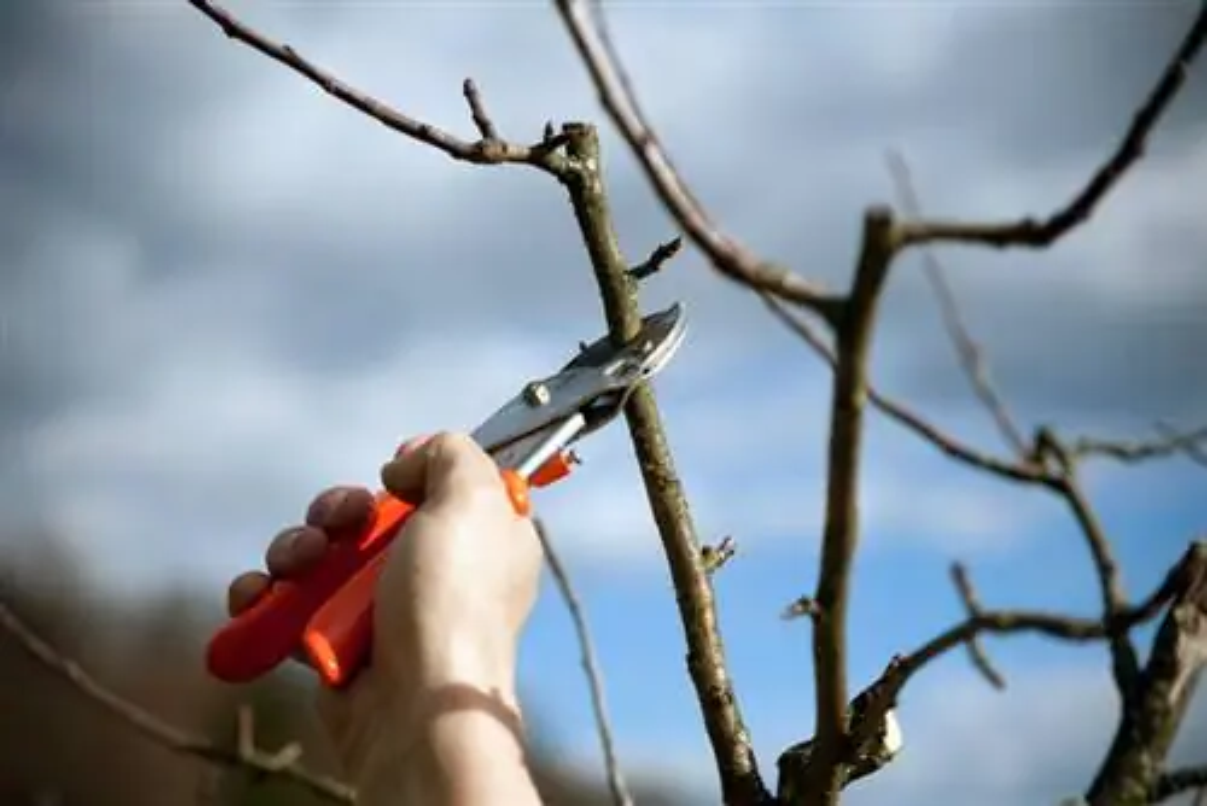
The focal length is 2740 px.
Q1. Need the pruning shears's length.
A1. 20.2 centimeters

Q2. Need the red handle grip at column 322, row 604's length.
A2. 12.4 centimeters

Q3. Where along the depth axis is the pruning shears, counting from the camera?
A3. 98.1 centimeters

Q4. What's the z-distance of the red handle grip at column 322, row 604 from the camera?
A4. 94.5 centimeters

